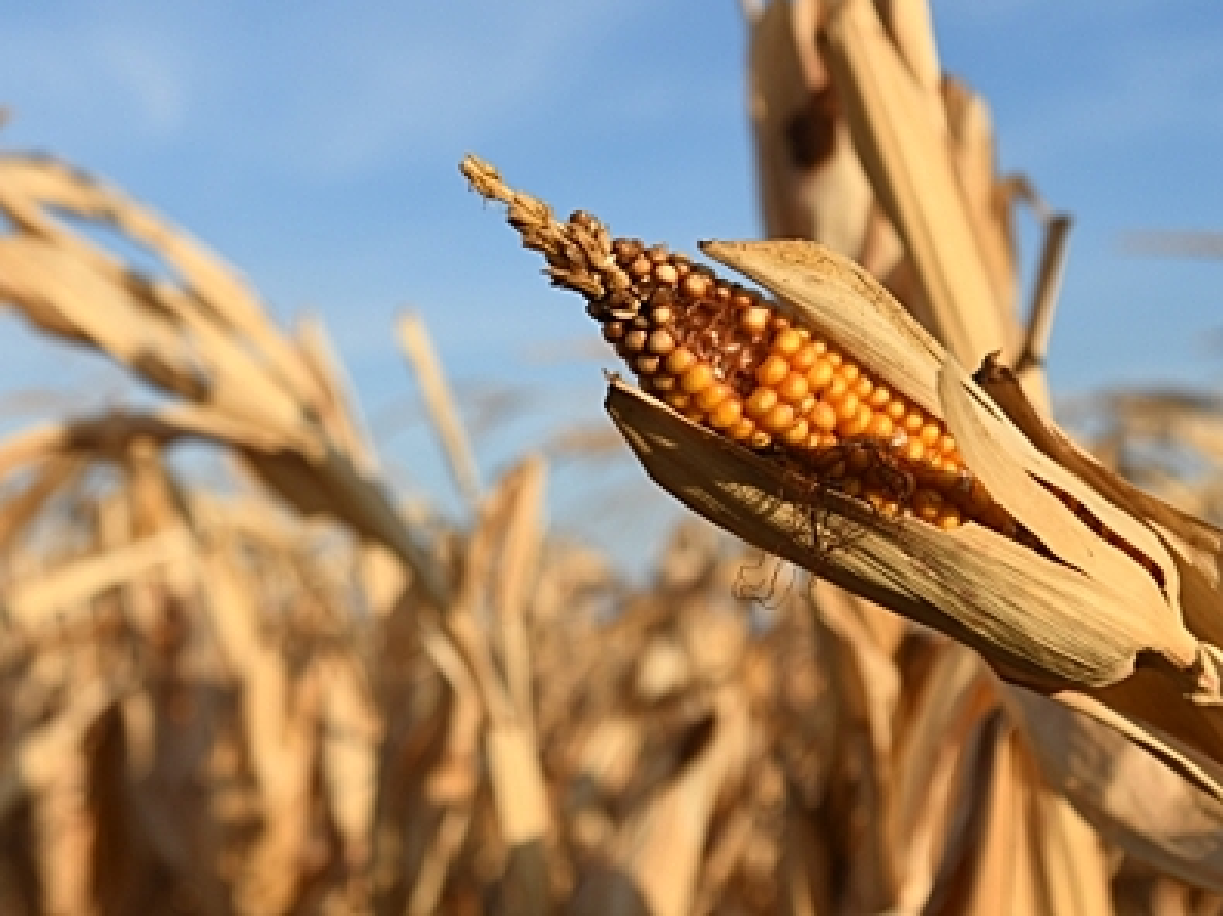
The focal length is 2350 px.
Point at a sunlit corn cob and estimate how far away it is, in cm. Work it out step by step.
Position in the image: (750, 369)
Edge pixels: (465, 171), (1010, 530)
Size in the image = √((1010 - 465)² + (530 - 171)²) = 653 px
Real size ≈ 14.3 cm
Depth = focal length · real size / size in the image = 2350 · 14.3 / 653 = 51.5 cm
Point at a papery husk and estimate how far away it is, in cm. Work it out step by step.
Position in the image: (899, 558)
Edge pixels: (608, 410), (1134, 663)
Size in the image = √((1134 - 608)² + (663 - 410)²) = 584 px
Real size ≈ 13.4 cm
Depth = focal length · real size / size in the image = 2350 · 13.4 / 584 = 53.9 cm
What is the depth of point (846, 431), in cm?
52.6
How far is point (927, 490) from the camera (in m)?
0.545
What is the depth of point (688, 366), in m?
0.503
